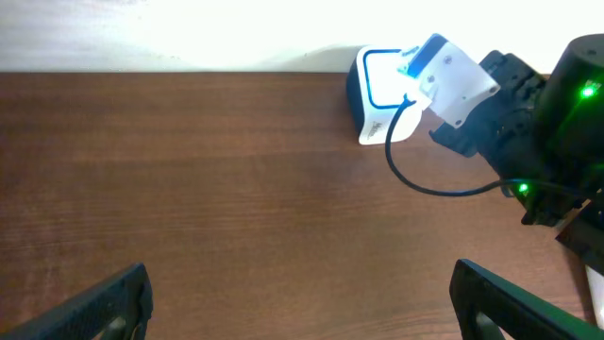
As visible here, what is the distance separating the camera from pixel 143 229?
0.380 metres

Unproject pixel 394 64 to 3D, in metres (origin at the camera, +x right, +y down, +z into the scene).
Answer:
(0.133, -0.157, 0.452)

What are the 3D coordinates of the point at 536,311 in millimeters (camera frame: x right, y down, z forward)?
(48, 29, 62)

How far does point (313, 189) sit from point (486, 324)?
365 mm

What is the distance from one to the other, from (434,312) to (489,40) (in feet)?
1.448

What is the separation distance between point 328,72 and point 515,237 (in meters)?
0.397

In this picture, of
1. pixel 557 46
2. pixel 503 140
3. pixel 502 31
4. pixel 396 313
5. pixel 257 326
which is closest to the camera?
pixel 503 140

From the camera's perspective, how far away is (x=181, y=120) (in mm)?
451

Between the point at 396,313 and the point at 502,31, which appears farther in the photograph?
the point at 502,31

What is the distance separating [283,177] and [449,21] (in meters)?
0.345

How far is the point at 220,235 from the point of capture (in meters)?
0.393

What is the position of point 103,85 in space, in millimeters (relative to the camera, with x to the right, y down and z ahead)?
(-301, -128, 455)

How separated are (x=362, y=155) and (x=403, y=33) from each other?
0.657ft

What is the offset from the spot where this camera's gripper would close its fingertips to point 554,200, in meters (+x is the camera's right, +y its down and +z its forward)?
(0.195, -0.011, 0.139)

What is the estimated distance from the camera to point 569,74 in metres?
0.193

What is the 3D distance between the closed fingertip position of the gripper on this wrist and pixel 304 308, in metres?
0.308

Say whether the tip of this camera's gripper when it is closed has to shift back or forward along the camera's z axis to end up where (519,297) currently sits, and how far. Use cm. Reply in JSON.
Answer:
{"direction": "back", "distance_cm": 2.8}

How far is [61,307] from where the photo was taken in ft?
0.232

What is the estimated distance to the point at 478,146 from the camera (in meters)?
0.293

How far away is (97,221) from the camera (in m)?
0.375

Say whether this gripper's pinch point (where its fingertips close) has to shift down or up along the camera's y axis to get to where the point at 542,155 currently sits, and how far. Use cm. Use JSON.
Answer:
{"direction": "up", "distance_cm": 4.6}

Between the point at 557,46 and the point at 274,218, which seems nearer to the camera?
the point at 274,218

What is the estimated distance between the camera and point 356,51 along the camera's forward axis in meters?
0.500

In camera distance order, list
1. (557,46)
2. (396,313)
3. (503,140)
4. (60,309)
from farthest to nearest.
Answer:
(557,46) → (396,313) → (503,140) → (60,309)

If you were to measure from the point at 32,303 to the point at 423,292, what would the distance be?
1.507 ft

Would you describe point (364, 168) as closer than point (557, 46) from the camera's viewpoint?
Yes

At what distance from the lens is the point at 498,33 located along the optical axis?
49.7 cm
